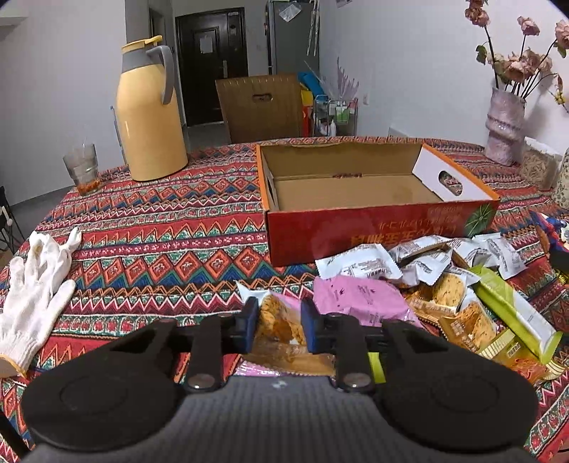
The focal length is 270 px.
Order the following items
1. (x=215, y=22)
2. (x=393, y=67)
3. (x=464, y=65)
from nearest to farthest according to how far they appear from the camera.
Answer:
1. (x=464, y=65)
2. (x=393, y=67)
3. (x=215, y=22)

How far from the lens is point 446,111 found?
0.964m

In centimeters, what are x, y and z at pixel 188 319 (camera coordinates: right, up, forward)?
(-8.8, -7.7, 23.6)

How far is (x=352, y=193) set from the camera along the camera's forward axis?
0.425 meters

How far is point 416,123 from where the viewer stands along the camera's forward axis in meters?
1.223

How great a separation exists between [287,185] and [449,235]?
275 millimetres

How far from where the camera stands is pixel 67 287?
0.256m

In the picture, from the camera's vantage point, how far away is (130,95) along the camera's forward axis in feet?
1.346

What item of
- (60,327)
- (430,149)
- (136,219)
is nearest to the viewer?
(60,327)

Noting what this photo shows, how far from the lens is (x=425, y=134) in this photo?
116.7 centimetres

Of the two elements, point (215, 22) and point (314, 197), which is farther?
point (215, 22)

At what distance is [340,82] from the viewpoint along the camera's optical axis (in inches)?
82.97

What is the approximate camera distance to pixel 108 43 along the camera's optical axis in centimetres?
162.6

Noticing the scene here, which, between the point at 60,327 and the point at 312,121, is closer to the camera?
the point at 60,327

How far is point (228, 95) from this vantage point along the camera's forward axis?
1.007 m

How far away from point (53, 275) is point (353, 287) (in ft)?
1.176

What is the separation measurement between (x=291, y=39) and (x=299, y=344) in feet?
10.295

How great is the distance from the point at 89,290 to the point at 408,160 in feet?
1.878

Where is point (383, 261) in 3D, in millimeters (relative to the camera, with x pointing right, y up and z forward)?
(102, -23, 248)

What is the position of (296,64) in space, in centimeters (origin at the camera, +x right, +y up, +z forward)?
(17.4, 193.7, 252.0)

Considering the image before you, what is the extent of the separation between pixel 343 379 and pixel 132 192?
0.539m

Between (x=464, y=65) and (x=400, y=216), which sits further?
(x=464, y=65)
